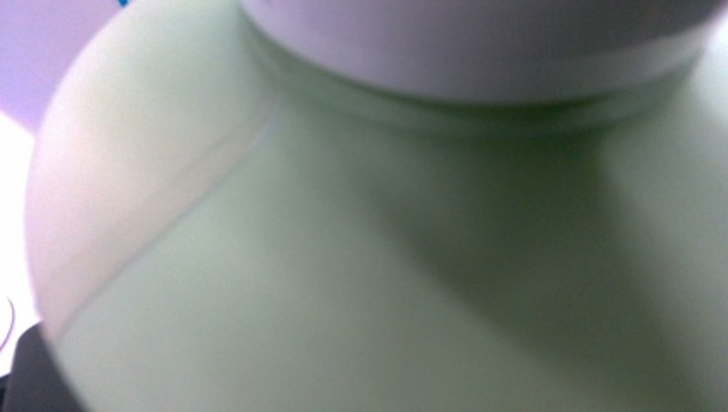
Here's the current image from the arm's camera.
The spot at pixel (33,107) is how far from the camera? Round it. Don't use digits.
Thirty-one centimetres

